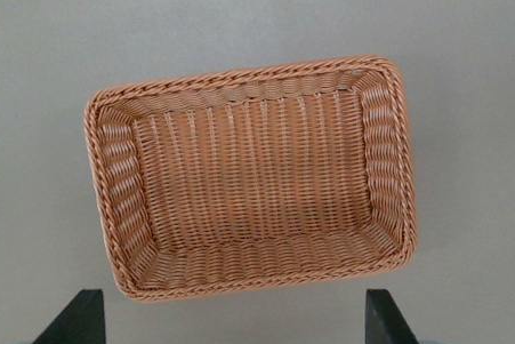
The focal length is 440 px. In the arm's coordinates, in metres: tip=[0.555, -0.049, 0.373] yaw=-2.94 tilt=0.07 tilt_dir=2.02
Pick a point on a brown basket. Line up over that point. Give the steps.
Brown basket: pixel (264, 177)
Spot straight below the gripper: (249, 135)
Error right in the image ≈ 0.016 m
Error up in the image ≈ -0.051 m
Image right, in the arm's axes = (cos(yaw), sin(yaw)) = (cos(-2.94), sin(-2.94)) = (-0.980, -0.200)
Image up, in the arm's axes = (-sin(yaw), cos(yaw)) = (0.200, -0.980)
Move = error right × image right + error up × image up = 0.016 × (-0.980, -0.200) + (-0.051) × (0.200, -0.980) = (-0.026, 0.047) m
Goal = tip + move = (0.555, -0.049) + (-0.026, 0.047) = (0.529, -0.002) m
Length of the move = √((-0.026)² + 0.047²) = 0.054 m
Lined up before the move (within 0.02 m)? 0.054 ≥ 0.02, so no
